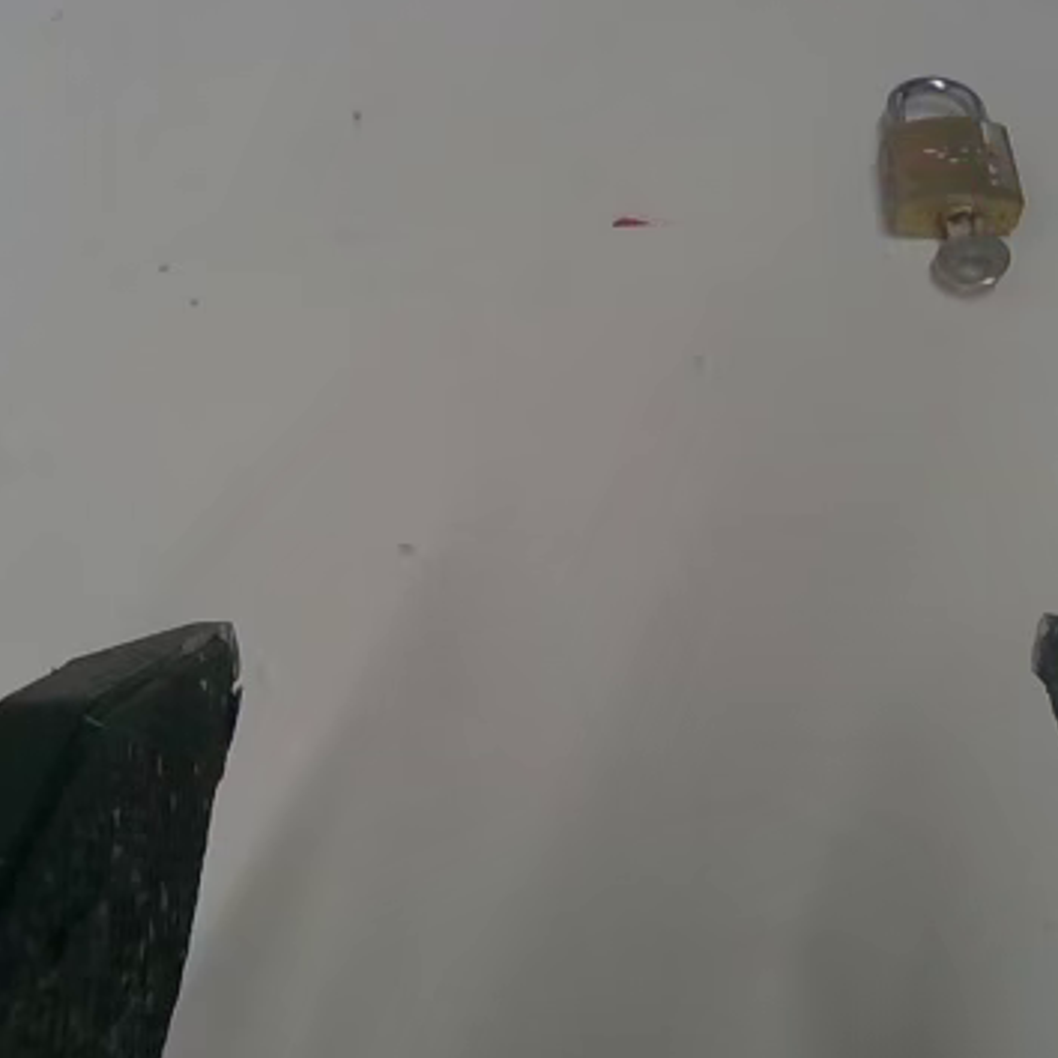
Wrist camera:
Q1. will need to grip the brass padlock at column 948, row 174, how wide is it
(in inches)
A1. Just about 0.9 inches.

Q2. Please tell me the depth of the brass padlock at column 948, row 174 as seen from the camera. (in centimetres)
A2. About 20.5 centimetres from the camera.

